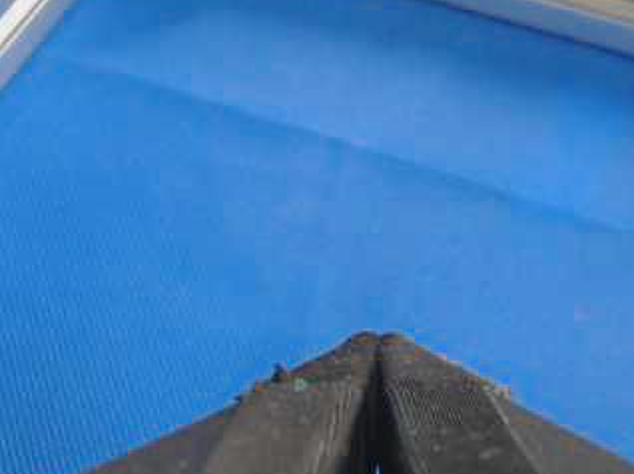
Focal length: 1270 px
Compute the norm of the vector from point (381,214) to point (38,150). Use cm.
8.0
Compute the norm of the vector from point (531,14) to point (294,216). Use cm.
8.8
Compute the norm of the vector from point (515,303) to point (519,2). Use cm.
9.1
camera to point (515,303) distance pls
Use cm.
26.9
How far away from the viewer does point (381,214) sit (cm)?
28.5
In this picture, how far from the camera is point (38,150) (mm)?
295
